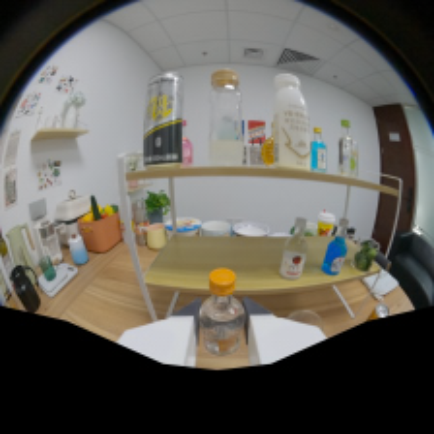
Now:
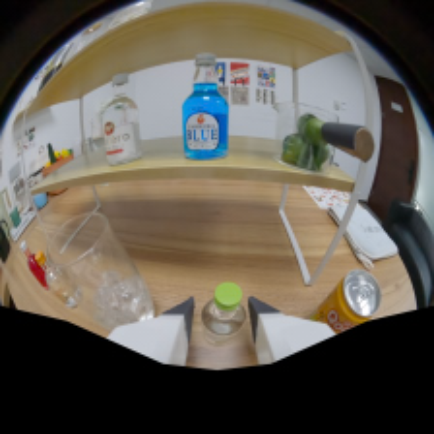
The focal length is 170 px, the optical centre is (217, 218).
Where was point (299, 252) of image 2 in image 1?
[345, 302]
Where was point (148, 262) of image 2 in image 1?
hidden
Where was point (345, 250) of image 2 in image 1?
[367, 295]
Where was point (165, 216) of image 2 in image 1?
hidden
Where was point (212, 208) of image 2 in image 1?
hidden
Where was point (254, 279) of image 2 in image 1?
[329, 322]
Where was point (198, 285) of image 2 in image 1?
hidden
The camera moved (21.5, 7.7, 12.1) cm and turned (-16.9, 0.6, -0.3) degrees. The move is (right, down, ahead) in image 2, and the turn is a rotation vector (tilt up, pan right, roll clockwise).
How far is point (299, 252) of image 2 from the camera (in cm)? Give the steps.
Match in image 1: (345, 302)
Lens distortion: too large to triangulate
Estimated depth ≈ 25.4 cm
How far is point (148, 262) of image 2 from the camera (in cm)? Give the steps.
Match in image 1: hidden, so can't triangulate
Estimated depth ≈ 24.5 cm
